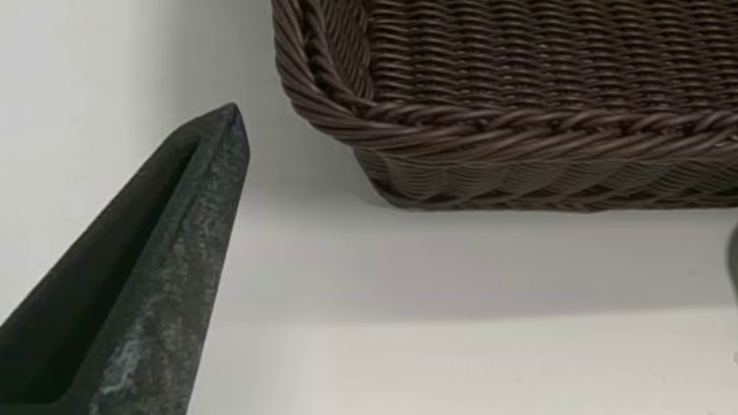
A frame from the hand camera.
- I'd like the distance from the camera to the surface at (317,161). Tell me briefly.
- The surface at (317,161) appears at a camera distance of 37.7 cm.
- distance from camera to the surface at (703,322)? Tell me briefly.
- The z-distance from the camera to the surface at (703,322) is 34.1 cm.
- How far away does the surface at (458,11) sit from the point where this was shot? Tell me briefly.
- The distance between the lens and the surface at (458,11) is 41.2 cm.
- Compute the norm of the vector from the surface at (522,208) to the surface at (646,187). Tell me briefly.
- Measured in 3D, the distance from the surface at (522,208) to the surface at (646,187) is 5.2 cm.
- So how far away from us is the surface at (722,276) in this picture? Tell me briefly.
- Along the camera's viewing axis, the surface at (722,276) is 35.3 cm out.
- I want to know how far the surface at (19,295) is from the camera. Tell me briefly.
- The surface at (19,295) lies at roughly 33.9 cm from the camera.
- Tell me the distance from the viewpoint to the surface at (522,208). Tell me briefly.
- The surface at (522,208) sits 36.3 cm from the camera.
- the depth at the surface at (646,187)? Tell me briefly.
- The range from the camera to the surface at (646,187) is 34.5 cm.
